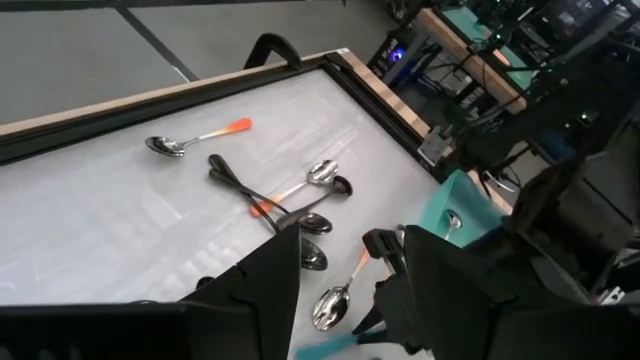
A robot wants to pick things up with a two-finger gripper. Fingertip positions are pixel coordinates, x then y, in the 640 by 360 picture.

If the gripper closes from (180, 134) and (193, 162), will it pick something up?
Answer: No

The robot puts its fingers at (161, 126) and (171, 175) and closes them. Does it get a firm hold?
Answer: Yes

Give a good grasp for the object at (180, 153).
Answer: [[156, 135], [174, 165]]

